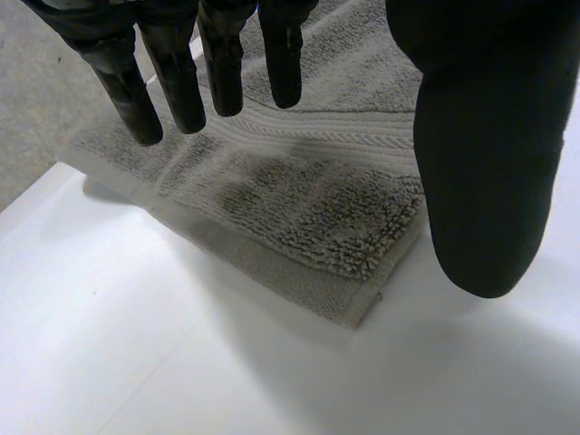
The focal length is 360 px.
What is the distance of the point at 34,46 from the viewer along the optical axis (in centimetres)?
51.1

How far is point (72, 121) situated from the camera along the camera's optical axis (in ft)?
1.856

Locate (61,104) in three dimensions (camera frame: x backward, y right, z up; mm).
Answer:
(-550, -358, 181)

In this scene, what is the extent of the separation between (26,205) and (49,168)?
100 millimetres

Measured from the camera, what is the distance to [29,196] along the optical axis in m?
0.518

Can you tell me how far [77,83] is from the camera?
0.554 m

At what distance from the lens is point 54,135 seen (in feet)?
1.827

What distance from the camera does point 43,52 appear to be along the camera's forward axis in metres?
0.518

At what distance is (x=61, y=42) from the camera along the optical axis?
52.6 centimetres

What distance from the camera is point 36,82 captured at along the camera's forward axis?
20.64 inches

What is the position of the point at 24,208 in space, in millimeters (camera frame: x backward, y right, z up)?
(-486, -367, 16)

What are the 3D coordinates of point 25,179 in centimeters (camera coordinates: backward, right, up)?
(-55.3, -41.6, 6.4)

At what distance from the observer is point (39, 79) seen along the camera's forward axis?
525 mm
